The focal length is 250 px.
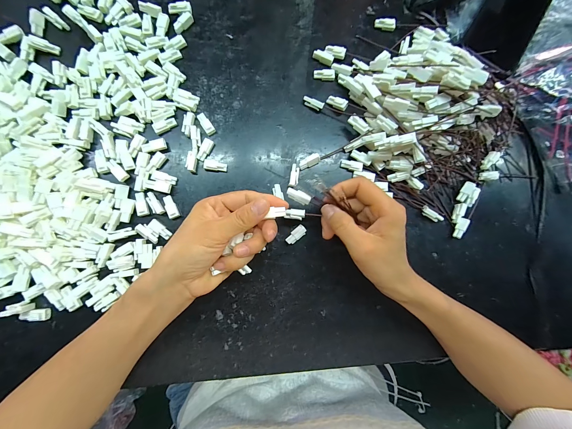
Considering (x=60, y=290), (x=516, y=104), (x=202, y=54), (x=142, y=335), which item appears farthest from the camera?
(x=516, y=104)

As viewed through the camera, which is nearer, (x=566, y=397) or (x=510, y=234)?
(x=566, y=397)

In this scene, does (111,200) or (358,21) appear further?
(358,21)

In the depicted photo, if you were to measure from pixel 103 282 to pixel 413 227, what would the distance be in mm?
351

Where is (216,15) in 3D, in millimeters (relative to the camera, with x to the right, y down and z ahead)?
(-84, -241, 296)

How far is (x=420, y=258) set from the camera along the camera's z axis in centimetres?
30.0

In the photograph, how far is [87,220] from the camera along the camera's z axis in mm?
251

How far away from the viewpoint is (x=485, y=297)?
30.3 cm

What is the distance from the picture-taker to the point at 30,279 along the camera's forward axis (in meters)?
0.244

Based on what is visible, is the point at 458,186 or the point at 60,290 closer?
the point at 60,290

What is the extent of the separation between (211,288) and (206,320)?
63 millimetres

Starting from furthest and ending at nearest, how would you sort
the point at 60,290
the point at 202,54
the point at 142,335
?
1. the point at 202,54
2. the point at 60,290
3. the point at 142,335

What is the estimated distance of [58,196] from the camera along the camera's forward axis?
0.246 m

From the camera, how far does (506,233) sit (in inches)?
12.31

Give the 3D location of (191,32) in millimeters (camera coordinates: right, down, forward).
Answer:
(-112, -216, 290)

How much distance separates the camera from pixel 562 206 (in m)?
0.320

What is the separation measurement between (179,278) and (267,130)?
0.187 meters

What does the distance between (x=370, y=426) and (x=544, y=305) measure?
267mm

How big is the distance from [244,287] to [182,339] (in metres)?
0.085

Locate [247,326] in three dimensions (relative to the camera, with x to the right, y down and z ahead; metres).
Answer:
(-0.042, 0.123, 0.269)

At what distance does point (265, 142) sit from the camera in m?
0.288

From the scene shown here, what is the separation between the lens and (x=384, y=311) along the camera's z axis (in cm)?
28.6

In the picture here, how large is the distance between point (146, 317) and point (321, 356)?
18.7 centimetres
